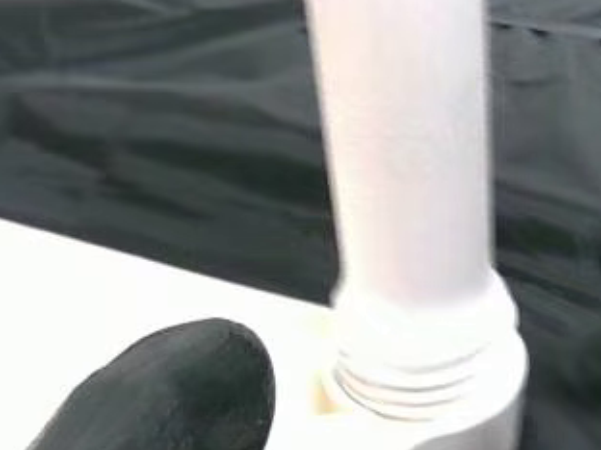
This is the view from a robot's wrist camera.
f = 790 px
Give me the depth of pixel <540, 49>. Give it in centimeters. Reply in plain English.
From the look of it, pixel <540, 49> is 43.8 centimeters from the camera.

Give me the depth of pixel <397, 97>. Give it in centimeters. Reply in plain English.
From the look of it, pixel <397, 97> is 18.2 centimeters from the camera.

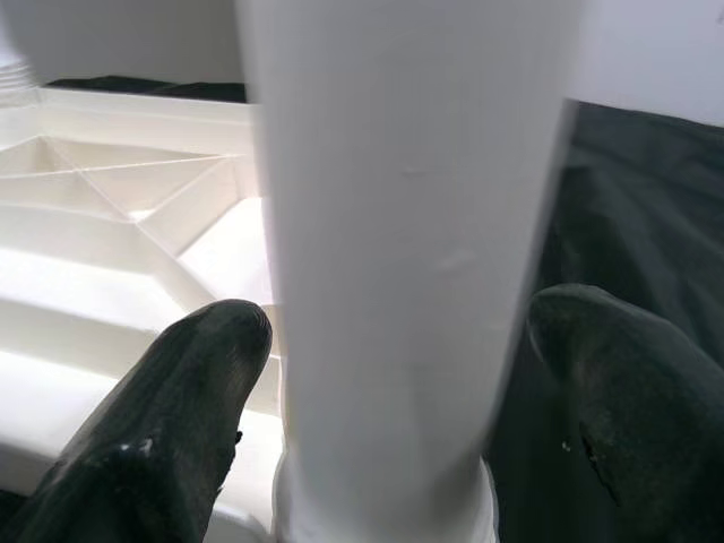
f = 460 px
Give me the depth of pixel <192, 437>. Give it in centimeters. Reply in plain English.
From the look of it, pixel <192, 437> is 6.4 centimeters from the camera.

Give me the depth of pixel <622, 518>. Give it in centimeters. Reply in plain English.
From the look of it, pixel <622, 518> is 6.8 centimeters from the camera.

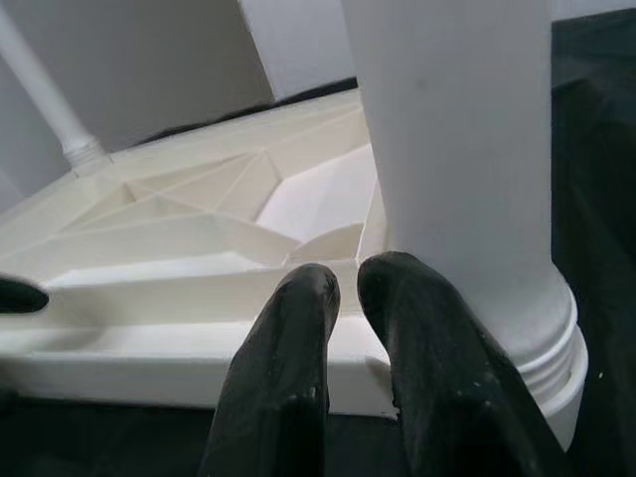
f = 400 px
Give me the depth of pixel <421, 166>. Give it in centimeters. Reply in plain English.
From the look of it, pixel <421, 166> is 8.4 centimeters from the camera.

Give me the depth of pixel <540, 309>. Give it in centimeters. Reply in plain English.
From the look of it, pixel <540, 309> is 9.5 centimeters from the camera.

